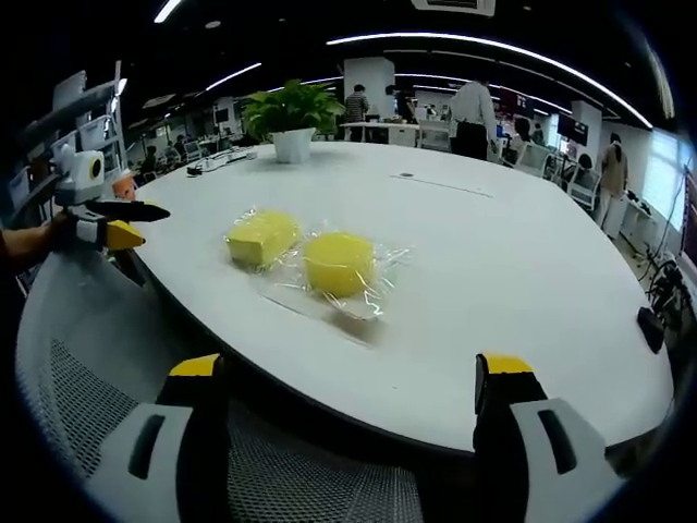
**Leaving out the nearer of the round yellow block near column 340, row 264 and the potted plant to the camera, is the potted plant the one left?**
Yes

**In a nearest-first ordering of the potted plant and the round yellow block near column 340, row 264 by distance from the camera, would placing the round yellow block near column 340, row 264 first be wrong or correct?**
Correct

